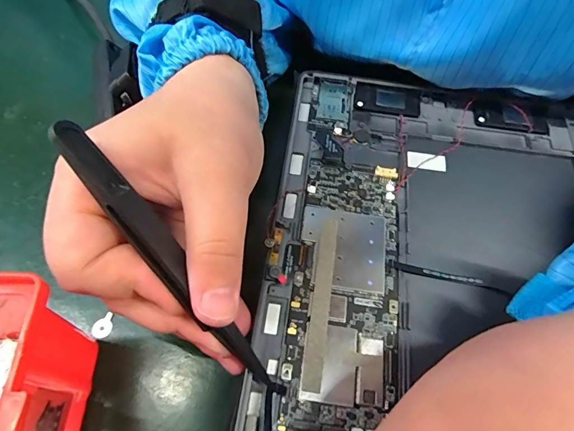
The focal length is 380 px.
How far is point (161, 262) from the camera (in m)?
0.122
